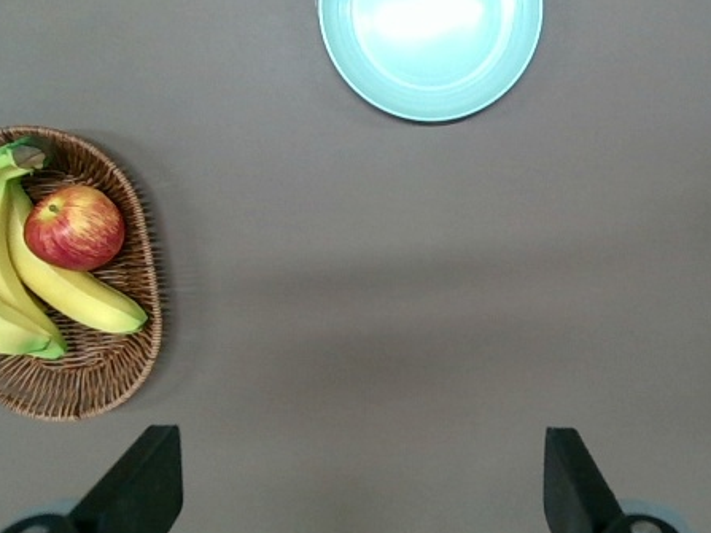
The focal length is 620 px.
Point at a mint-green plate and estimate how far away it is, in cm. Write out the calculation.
Pixel: (428, 5)
Endpoints: (317, 6), (543, 6)
Apparent span = 543 − 317 = 226 px
True span ≈ 20.0 cm
Distance from the camera = focal length × true span ÷ apparent span = 620 × 20.0 ÷ 226 = 54.9 cm
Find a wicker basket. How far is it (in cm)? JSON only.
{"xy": [97, 377], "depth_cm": 59.1}
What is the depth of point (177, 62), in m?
0.566
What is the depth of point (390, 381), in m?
0.609
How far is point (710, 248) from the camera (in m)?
0.596
